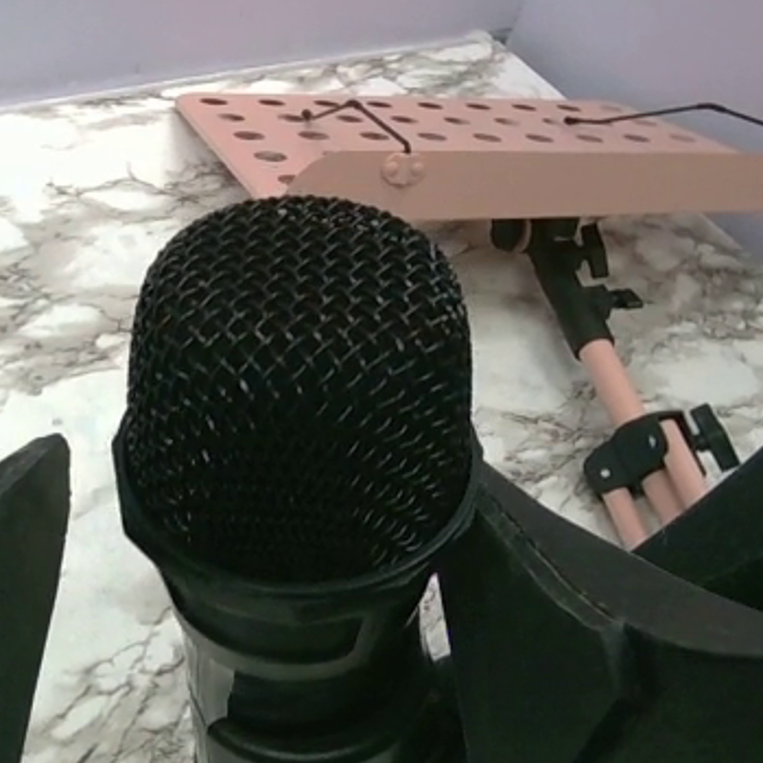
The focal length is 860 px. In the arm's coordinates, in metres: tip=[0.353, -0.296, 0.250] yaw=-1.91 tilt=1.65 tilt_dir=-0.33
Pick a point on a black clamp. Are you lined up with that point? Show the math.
Black clamp: at (630, 455)
Where the gripper would land if lowered straight down: (246, 460)
Error right in the image ~ 0.227 m
Error up in the image ~ 0.176 m
Image right, in the arm's axes = (cos(yaw), sin(yaw)) = (cos(-1.91), sin(-1.91)) = (-0.333, -0.943)
Image up, in the arm's axes = (-sin(yaw), cos(yaw)) = (0.943, -0.333)
Move = error right * image right + error up * image up = 0.227 * (-0.333, -0.943) + 0.176 * (0.943, -0.333) = (0.090, -0.273) m
Goal = tip + move = (0.353, -0.296) + (0.090, -0.273) = (0.443, -0.569) m
Distance to move = sqrt(0.090**2 + (-0.273)**2) = 0.287 m
Lined up (within 0.02 m)? 0.287 >= 0.02, so no
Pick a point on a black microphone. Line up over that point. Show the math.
Black microphone: at (300, 455)
Where the gripper would land if lowered straight down: (246, 460)
Error right in the image ~ 0.000 m
Error up in the image ~ -0.028 m
Image right, in the arm's axes = (cos(yaw), sin(yaw)) = (cos(-1.91), sin(-1.91)) = (-0.333, -0.943)
Image up, in the arm's axes = (-sin(yaw), cos(yaw)) = (0.943, -0.333)
Move = error right * image right + error up * image up = 0.000 * (-0.333, -0.943) + (-0.028) * (0.943, -0.333) = (-0.026, 0.009) m
Goal = tip + move = (0.353, -0.296) + (-0.026, 0.009) = (0.327, -0.287) m
Distance to move = sqrt((-0.026)**2 + 0.009**2) = 0.028 m
Lined up before moving (within 0.02 m)? 0.028 >= 0.02, so no
